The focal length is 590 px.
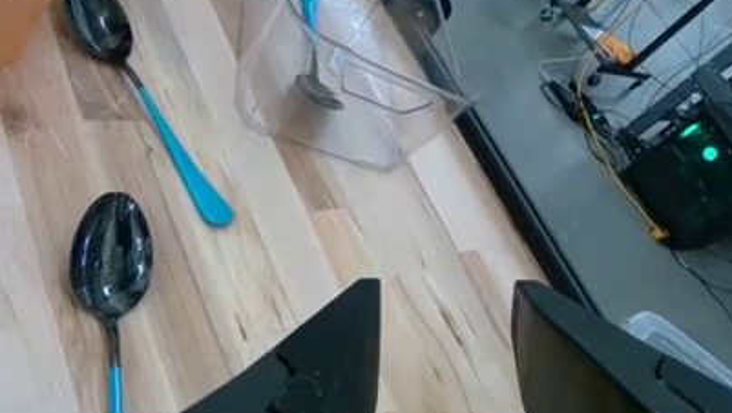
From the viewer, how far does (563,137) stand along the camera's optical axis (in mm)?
2823

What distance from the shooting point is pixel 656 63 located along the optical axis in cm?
331.1

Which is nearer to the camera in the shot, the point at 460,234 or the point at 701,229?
the point at 460,234

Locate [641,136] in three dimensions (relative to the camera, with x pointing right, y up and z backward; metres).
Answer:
(1.449, 0.369, -3.045)

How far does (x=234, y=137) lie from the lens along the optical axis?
439 millimetres

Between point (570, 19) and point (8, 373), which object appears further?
point (570, 19)

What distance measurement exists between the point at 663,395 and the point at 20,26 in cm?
38.6

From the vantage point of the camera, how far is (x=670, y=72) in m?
3.28

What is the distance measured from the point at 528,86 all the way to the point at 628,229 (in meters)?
0.85

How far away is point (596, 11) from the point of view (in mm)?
3469

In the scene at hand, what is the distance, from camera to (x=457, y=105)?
447 millimetres

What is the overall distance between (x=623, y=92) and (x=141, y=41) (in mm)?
3412

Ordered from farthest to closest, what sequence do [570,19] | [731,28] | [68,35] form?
[570,19], [731,28], [68,35]

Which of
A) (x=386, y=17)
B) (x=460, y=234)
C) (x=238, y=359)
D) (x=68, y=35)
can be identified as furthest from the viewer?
(x=386, y=17)

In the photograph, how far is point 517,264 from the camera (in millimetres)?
541

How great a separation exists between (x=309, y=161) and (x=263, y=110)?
0.171 feet

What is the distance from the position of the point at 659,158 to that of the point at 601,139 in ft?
1.08

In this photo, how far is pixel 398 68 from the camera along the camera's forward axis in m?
0.62

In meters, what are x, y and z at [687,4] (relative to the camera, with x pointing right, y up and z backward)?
(1.751, 1.099, -3.134)

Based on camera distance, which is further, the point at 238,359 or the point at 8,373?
the point at 238,359

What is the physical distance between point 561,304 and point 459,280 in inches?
15.67

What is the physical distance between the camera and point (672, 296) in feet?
8.30

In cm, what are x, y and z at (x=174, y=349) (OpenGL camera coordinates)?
(-10.4, -7.8, -32.8)
